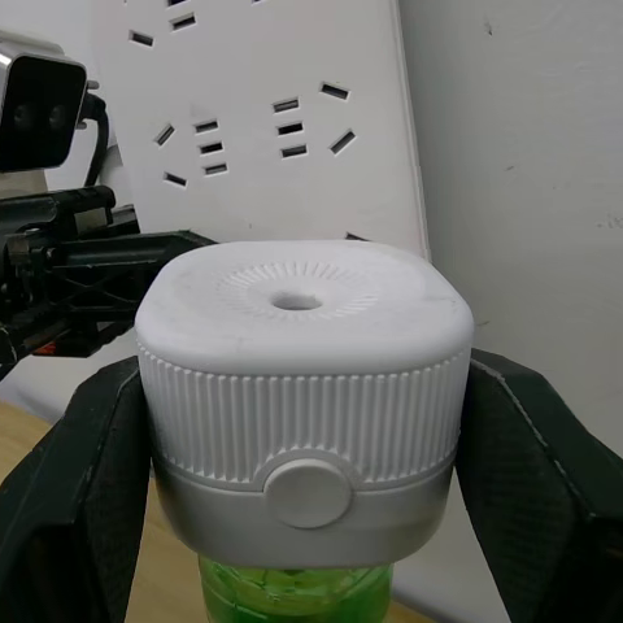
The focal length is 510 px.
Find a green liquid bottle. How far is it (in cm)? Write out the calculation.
Position in the image: (240, 596)
Opposite edges: (204, 589), (390, 589)
Span in the image = 390 - 204 = 186 px
Actual span ≈ 3.6 cm
Depth = focal length · actual span / span in the image = 510 · 3.6 / 186 = 9.9 cm
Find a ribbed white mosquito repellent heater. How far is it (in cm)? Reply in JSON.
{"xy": [303, 364], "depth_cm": 7.0}
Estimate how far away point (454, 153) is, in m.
0.170
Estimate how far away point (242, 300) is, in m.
0.087
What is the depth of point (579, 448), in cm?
6.4
